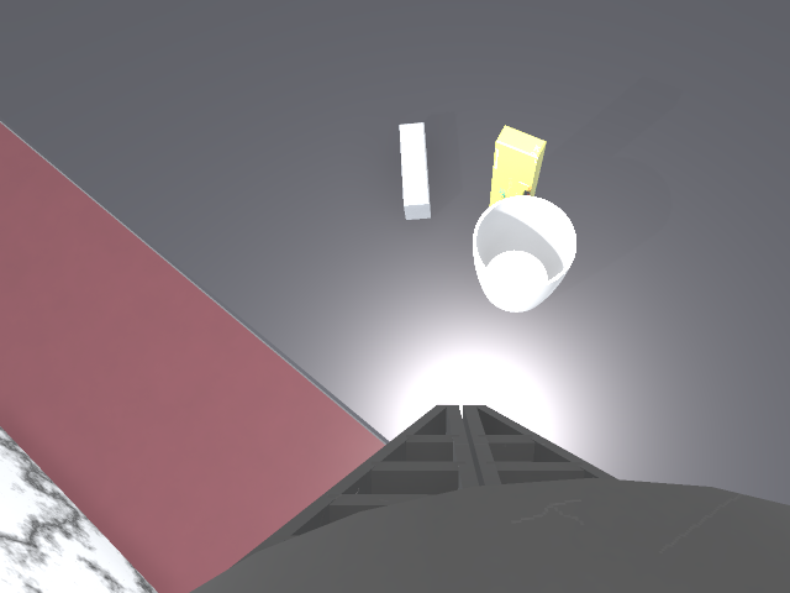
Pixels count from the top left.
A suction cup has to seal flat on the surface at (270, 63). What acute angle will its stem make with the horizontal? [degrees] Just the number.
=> 90
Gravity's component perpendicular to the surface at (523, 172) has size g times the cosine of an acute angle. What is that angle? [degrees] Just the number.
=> 90
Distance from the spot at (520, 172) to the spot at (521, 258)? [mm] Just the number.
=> 63
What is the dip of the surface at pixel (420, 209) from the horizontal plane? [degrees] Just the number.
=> 88
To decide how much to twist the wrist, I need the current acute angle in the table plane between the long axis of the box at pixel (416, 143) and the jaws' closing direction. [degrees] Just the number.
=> 87
